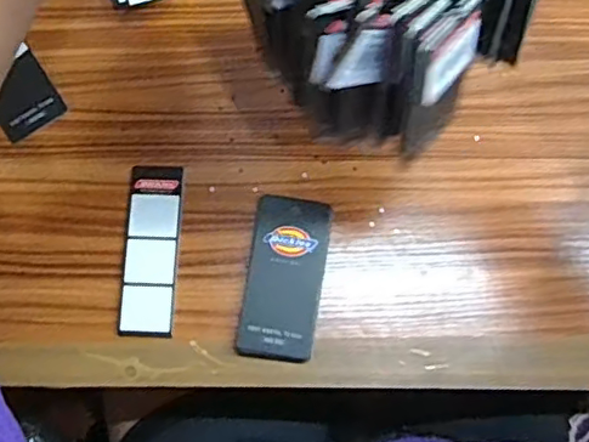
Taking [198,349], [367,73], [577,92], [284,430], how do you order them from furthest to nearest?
[284,430]
[577,92]
[198,349]
[367,73]

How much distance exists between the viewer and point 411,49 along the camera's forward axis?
0.940 ft

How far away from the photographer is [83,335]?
0.470 metres

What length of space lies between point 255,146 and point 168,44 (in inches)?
4.36

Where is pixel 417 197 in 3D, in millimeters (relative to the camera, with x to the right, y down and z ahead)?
(88, -17, 494)

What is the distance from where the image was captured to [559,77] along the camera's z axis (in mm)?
518

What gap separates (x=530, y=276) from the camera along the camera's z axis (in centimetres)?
48.4

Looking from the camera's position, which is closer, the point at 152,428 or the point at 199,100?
the point at 199,100

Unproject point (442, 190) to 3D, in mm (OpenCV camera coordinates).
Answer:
(107, -22, 494)

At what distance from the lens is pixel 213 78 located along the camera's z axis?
1.714 ft

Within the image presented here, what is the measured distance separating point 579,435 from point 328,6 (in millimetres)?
422

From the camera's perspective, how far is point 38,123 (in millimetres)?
510

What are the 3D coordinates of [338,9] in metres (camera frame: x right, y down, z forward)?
(0.018, -0.085, 0.275)

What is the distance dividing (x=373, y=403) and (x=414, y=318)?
155 mm

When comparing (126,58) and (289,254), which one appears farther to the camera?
(126,58)

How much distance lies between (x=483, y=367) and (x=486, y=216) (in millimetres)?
106

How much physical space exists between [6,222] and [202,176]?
0.141 m

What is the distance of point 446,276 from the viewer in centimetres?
48.4

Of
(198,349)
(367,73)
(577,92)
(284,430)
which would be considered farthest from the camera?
(284,430)

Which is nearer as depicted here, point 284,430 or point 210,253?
point 210,253

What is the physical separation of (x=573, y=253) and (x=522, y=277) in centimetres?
4.2

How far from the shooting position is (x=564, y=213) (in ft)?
1.619

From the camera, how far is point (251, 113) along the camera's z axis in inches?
20.20
